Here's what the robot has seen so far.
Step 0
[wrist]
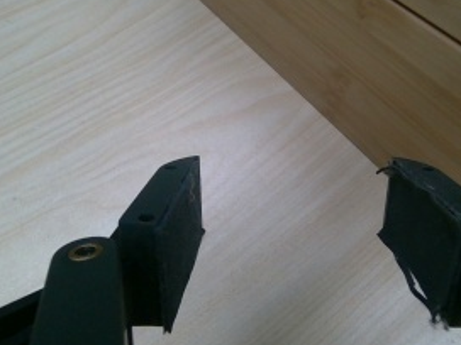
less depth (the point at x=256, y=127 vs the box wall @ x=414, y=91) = The box wall @ x=414, y=91
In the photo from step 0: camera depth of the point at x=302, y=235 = 15.0 cm
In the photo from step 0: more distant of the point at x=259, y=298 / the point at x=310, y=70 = The point at x=310, y=70
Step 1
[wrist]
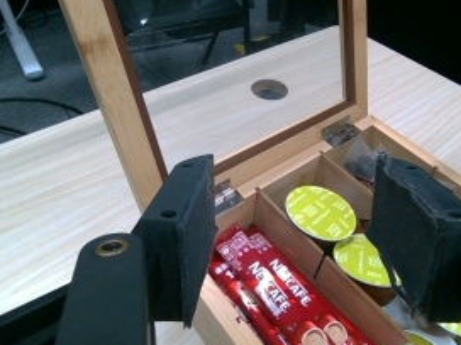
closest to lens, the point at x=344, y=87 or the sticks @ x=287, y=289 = The sticks @ x=287, y=289
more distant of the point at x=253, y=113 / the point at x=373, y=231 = The point at x=253, y=113
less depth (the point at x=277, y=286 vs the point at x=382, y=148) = The point at x=277, y=286
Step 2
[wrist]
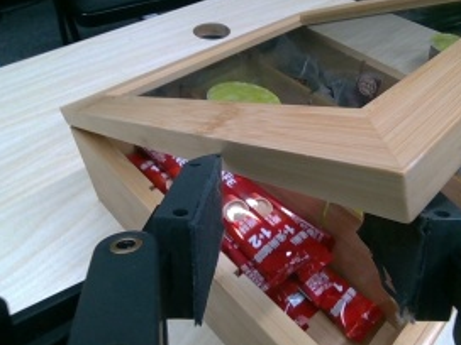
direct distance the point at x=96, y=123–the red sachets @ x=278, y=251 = 12.8 cm
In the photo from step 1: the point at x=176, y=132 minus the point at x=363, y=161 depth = -5.3 cm
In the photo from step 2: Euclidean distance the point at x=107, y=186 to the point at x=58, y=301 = 18.7 cm
